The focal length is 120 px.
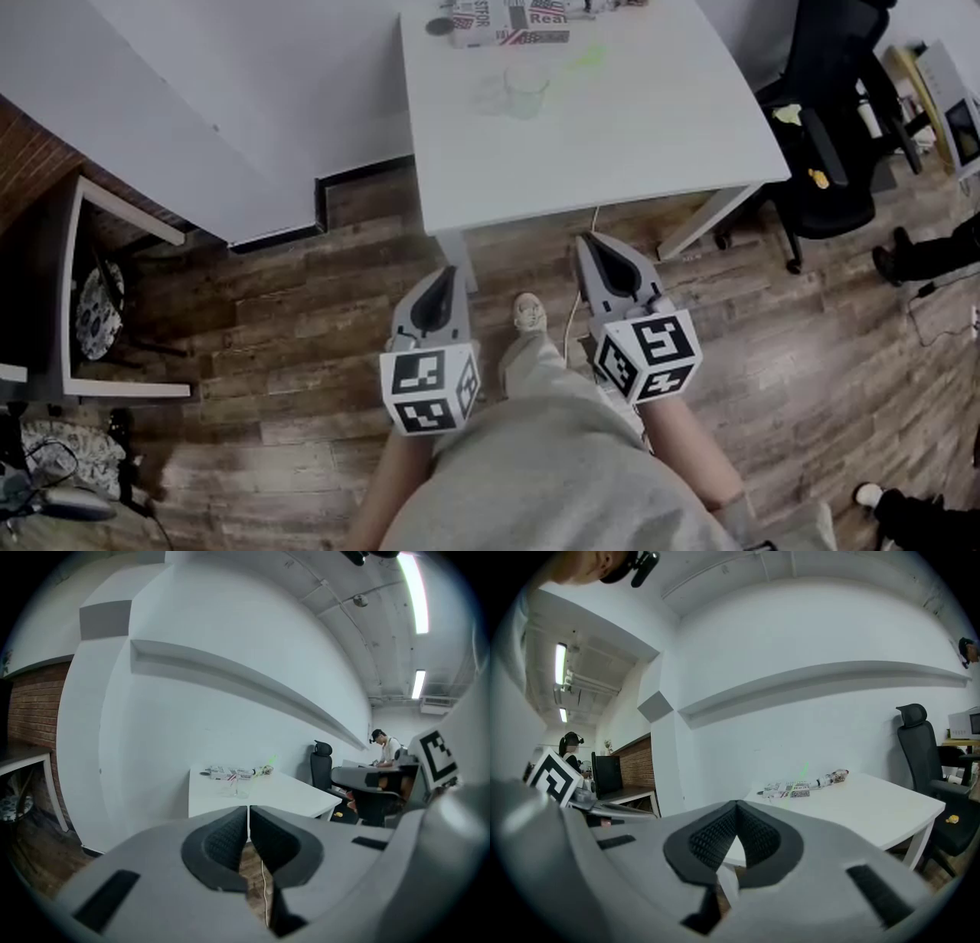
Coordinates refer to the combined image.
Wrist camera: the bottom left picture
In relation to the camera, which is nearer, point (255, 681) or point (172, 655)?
point (172, 655)

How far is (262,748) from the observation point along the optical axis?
0.97 meters

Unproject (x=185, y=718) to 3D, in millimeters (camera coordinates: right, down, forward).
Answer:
(-392, -185, 683)

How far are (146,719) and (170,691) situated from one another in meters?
0.23

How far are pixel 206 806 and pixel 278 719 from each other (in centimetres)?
91.7

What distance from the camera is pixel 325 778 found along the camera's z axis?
1165 mm

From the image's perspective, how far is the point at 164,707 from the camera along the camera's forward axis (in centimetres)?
61.7

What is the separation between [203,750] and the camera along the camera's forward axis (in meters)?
0.76

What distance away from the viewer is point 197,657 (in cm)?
58.6

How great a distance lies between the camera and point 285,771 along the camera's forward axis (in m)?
1.15

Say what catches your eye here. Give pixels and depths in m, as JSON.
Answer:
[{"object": "green stick", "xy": [269, 762], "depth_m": 1.031}]

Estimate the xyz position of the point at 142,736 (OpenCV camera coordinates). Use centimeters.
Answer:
(-64.0, -6.3, 57.1)

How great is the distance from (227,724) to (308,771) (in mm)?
1161

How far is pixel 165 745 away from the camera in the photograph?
0.65 meters

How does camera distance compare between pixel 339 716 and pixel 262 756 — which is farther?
pixel 339 716

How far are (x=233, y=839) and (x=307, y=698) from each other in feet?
3.86

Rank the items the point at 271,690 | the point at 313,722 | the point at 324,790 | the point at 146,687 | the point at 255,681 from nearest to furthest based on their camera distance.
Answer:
the point at 146,687 < the point at 255,681 < the point at 271,690 < the point at 324,790 < the point at 313,722

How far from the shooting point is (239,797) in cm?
48.0
